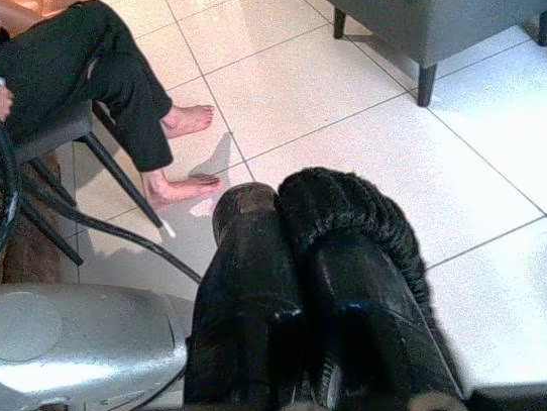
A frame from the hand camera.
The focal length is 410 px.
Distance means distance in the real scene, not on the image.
### Judging from the image, how far is pixel column 120, row 114 from pixel column 470, row 137?
About 948 mm apart.

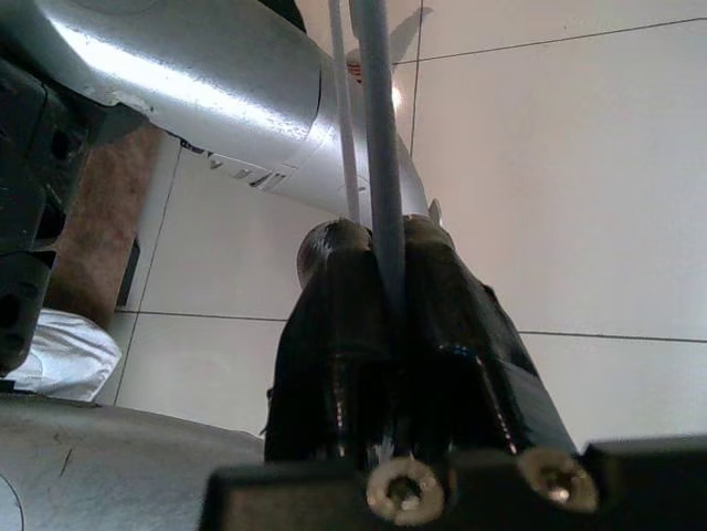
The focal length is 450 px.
### Judging from the image, how far is pixel column 662, row 341 from pixel column 200, row 45?
About 713 mm apart.

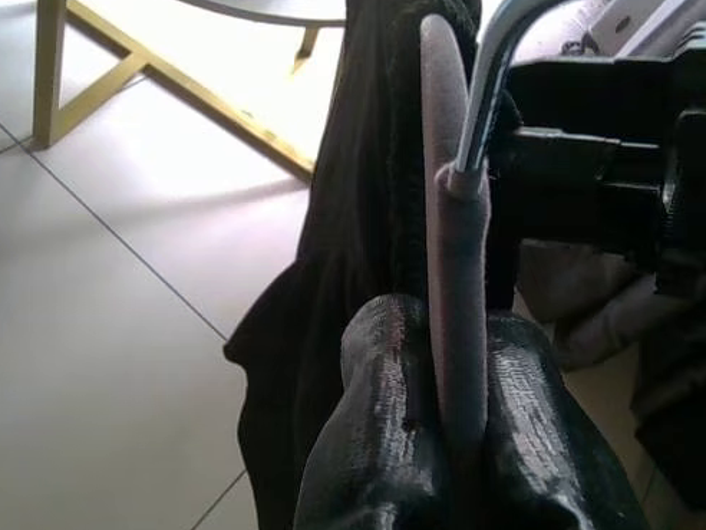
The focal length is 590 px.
### Judging from the image, how far is pixel column 224, row 315 from pixel column 696, row 145?
About 836 mm apart.

